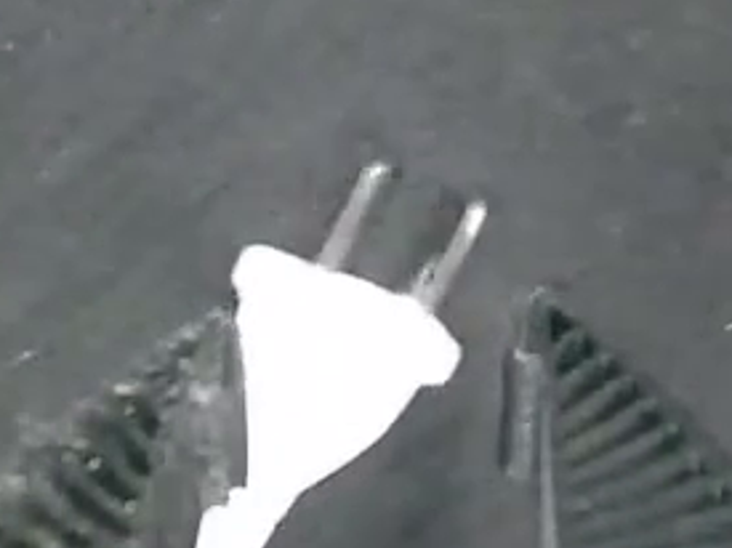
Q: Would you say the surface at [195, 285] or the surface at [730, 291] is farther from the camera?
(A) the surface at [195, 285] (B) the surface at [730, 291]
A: B
